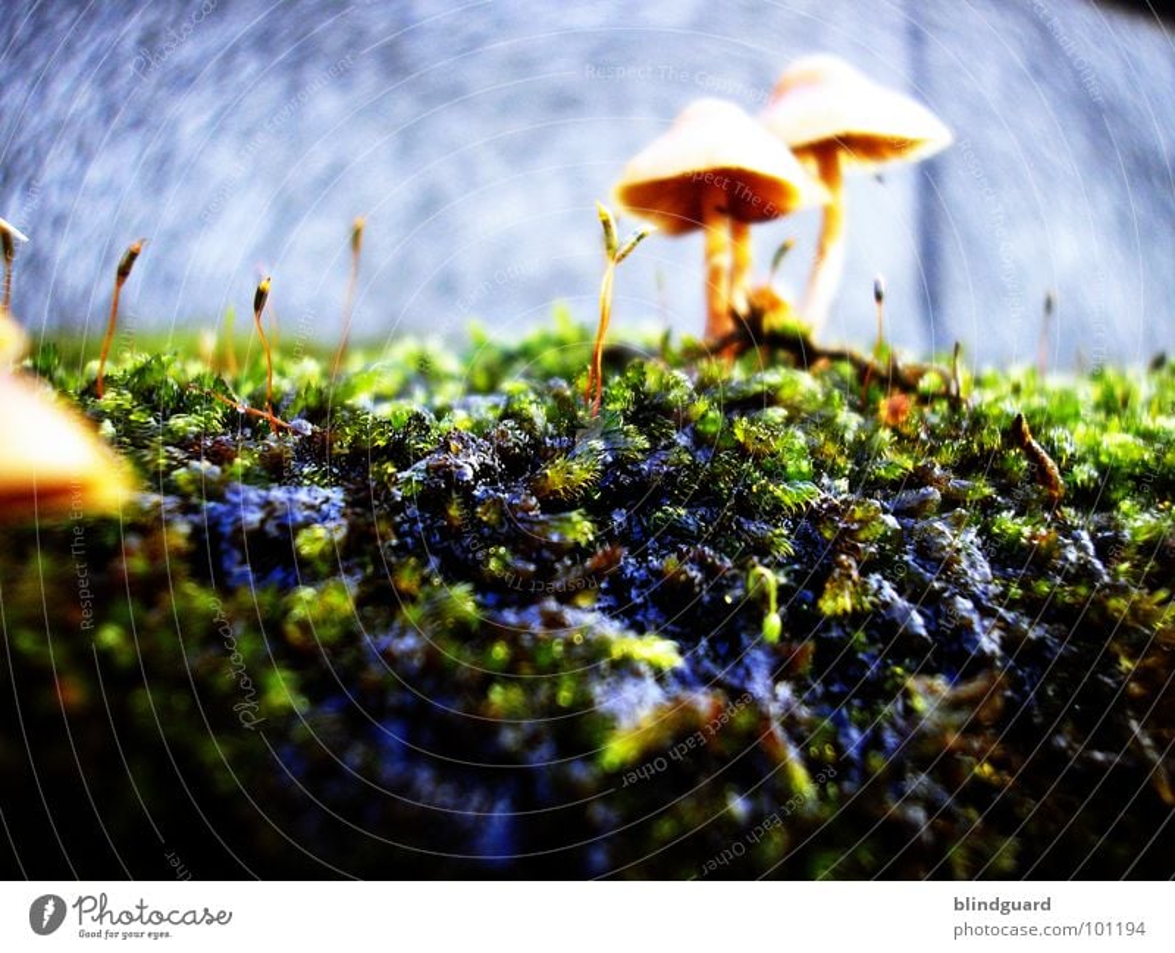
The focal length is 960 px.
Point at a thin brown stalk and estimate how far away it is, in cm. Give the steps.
Position in the image: (350, 295)
Opposite edges: (334, 379), (362, 216)
Size in the image = sqrt((362 - 334)**2 + (379 - 216)**2) = 165 px
True size ~ 1.2 cm
Distance = focal length * true size / size in the image = 960 * 1.2 / 165 = 7.0 cm
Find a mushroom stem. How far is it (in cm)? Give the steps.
Position in the image: (827, 243)
Opposite edges: (818, 331), (836, 147)
Size in the image = sqrt((836 - 818)**2 + (331 - 147)**2) = 185 px
True size ~ 1.9 cm
Distance = focal length * true size / size in the image = 960 * 1.9 / 185 = 9.9 cm
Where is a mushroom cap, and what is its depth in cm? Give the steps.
Position in the image: (716, 165)
Opposite edges: (622, 174), (817, 181)
Size in the image = sqrt((817 - 622)**2 + (181 - 174)**2) = 195 px
True size ~ 1.7 cm
Distance = focal length * true size / size in the image = 960 * 1.7 / 195 = 8.4 cm
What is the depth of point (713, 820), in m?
0.053
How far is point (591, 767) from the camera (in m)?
0.052
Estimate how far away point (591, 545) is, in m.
0.059
